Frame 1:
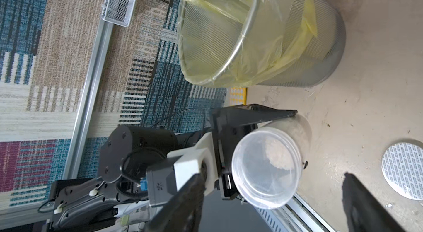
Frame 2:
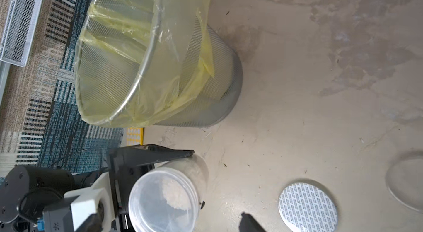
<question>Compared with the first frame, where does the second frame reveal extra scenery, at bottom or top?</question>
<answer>Top.</answer>
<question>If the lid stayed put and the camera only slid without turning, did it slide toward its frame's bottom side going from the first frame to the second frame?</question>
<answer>No.</answer>
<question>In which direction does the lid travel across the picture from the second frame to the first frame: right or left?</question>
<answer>Right.</answer>
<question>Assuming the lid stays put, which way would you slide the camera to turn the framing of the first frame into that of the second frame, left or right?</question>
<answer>Right.</answer>
